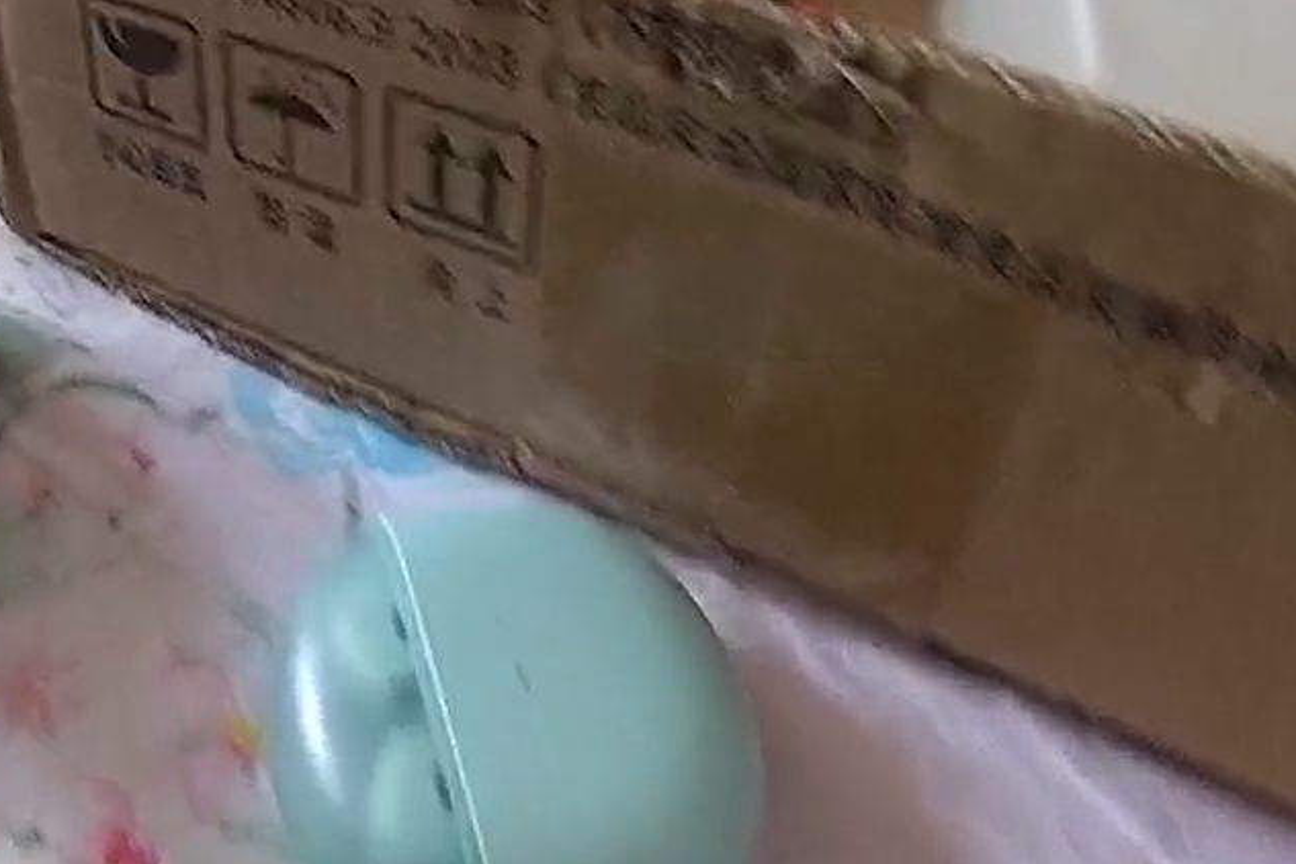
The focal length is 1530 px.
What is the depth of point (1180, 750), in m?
0.174
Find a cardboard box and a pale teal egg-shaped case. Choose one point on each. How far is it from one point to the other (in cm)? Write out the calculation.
Cardboard box: pixel (1131, 426), depth ≈ 14.8 cm
Pale teal egg-shaped case: pixel (516, 758), depth ≈ 14.9 cm
Difference in the image plane ≈ 7.0 cm
Depth difference = 14.9 − 14.8 = 0.1 cm
Total distance = √(difference in the image plane² + depth difference²) = √(7.0² + 0.1²) = 7.0 cm
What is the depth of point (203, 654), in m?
0.178
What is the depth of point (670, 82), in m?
0.148
